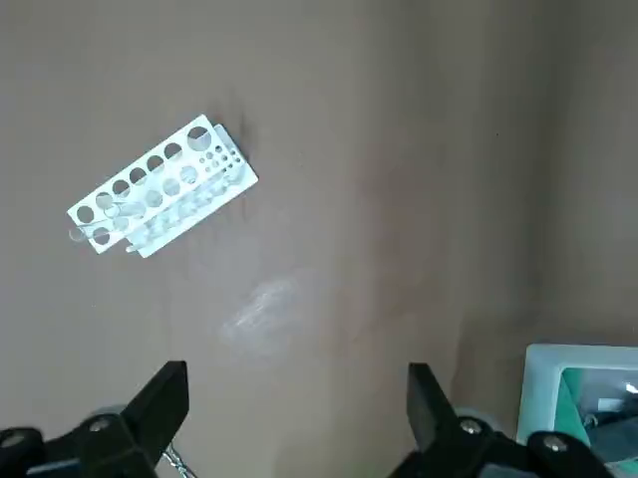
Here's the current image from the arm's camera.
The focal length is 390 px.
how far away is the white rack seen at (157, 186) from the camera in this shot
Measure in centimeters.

Looks like 49.2 cm.

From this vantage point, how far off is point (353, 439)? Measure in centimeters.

66.2 cm from the camera.

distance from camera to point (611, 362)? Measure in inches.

The depth is 23.4 in.

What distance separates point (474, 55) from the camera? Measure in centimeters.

It's 55.2 cm away.

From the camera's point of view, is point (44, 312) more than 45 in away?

no

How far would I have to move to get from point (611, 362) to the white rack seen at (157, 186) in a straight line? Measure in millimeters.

Straight line: 716 mm.

